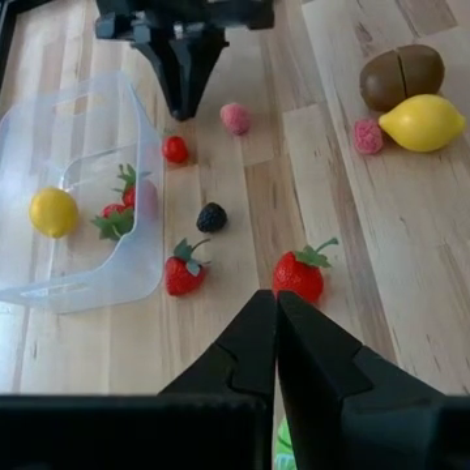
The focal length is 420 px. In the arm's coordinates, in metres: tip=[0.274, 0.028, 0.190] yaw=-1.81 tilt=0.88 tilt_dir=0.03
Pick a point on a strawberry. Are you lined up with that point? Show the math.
Strawberry: at (297, 278)
Going straight down, the gripper lands at: (353, 401)
Error right in the picture: about -0.026 m
Error up in the picture: about 0.078 m
Picture right, in the arm's axes = (cos(yaw), sin(yaw)) = (cos(-1.81), sin(-1.81)) = (-0.237, -0.972)
Picture up, in the arm's axes = (-sin(yaw), cos(yaw)) = (0.972, -0.237)
Move = error right * picture right + error up * picture up = -0.026 * (-0.237, -0.972) + 0.078 * (0.972, -0.237) = (0.082, 0.007) m
Goal = tip + move = (0.274, 0.028) + (0.082, 0.007) = (0.356, 0.035) m
Length of the move = sqrt(0.082^2 + 0.007^2) = 0.082 m
Lined up (within 0.02 m)? 0.082 >= 0.02, so no
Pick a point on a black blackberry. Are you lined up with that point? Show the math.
Black blackberry: at (212, 219)
Going straight down, the gripper lands at: (353, 401)
Error right in the picture: about -0.095 m
Error up in the picture: about 0.142 m
Picture right, in the arm's axes = (cos(yaw), sin(yaw)) = (cos(-1.81), sin(-1.81)) = (-0.237, -0.972)
Picture up, in the arm's axes = (-sin(yaw), cos(yaw)) = (0.972, -0.237)
Move = error right * picture right + error up * picture up = -0.095 * (-0.237, -0.972) + 0.142 * (0.972, -0.237) = (0.161, 0.059) m
Goal = tip + move = (0.274, 0.028) + (0.161, 0.059) = (0.435, 0.087) m
Length of the move = sqrt(0.161^2 + 0.059^2) = 0.171 m
Lined up (within 0.02 m)? 0.171 >= 0.02, so no
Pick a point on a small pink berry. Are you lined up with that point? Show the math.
Small pink berry: at (366, 128)
Going straight down, the gripper lands at: (353, 401)
Error right in the picture: about 0.037 m
Error up in the picture: about 0.204 m
Picture right, in the arm's axes = (cos(yaw), sin(yaw)) = (cos(-1.81), sin(-1.81)) = (-0.237, -0.972)
Picture up, in the arm's axes = (-sin(yaw), cos(yaw)) = (0.972, -0.237)
Move = error right * picture right + error up * picture up = 0.037 * (-0.237, -0.972) + 0.204 * (0.972, -0.237) = (0.190, -0.084) m
Goal = tip + move = (0.274, 0.028) + (0.190, -0.084) = (0.464, -0.056) m
Length of the move = sqrt(0.190^2 + (-0.084)^2) = 0.208 m
Lined up (within 0.02 m)? 0.208 >= 0.02, so no
